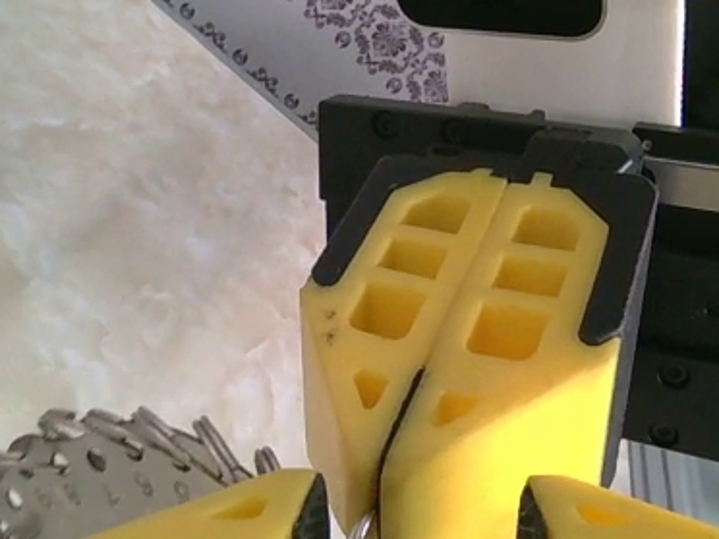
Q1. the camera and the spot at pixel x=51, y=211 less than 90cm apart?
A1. Yes

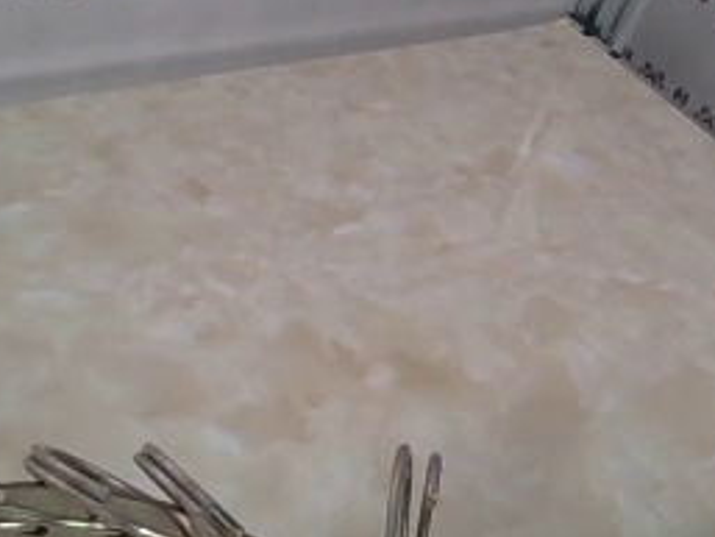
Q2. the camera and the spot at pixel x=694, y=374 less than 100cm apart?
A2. Yes

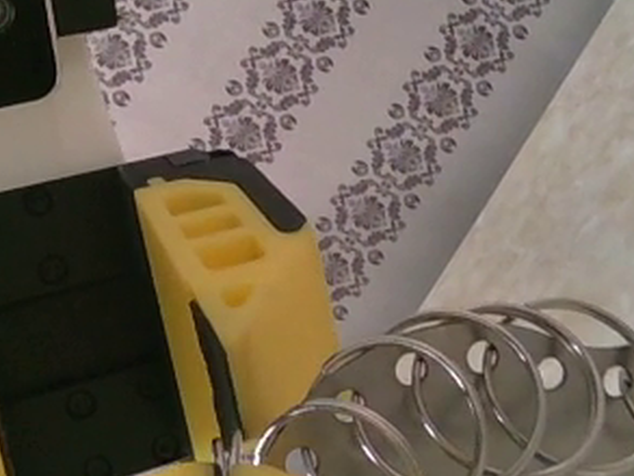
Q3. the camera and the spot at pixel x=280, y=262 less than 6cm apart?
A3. No

